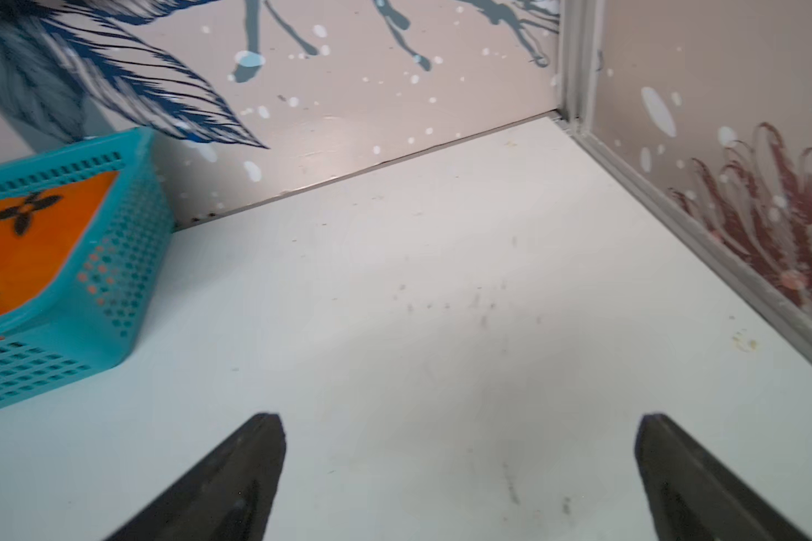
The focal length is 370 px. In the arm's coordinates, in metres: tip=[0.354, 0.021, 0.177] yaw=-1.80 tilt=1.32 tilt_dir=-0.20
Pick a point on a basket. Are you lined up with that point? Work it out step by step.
Basket: at (40, 351)
Going straight down, the gripper lands: below the picture
Error right in the picture ≈ -0.337 m
Error up in the picture ≈ 0.112 m
Picture right, in the arm's axes = (cos(yaw), sin(yaw)) = (cos(-1.80), sin(-1.80)) = (-0.227, -0.974)
Picture up, in the arm's axes = (-sin(yaw), cos(yaw)) = (0.974, -0.227)
Move = error right · picture right + error up · picture up = -0.337 · (-0.227, -0.974) + 0.112 · (0.974, -0.227) = (0.186, 0.303) m
New position = tip + move = (0.354, 0.021) + (0.186, 0.303) = (0.540, 0.324) m
Length of the move = √(0.186² + 0.303²) = 0.356 m
Lined up (within 0.02 m)? 0.356 ≥ 0.02, so no
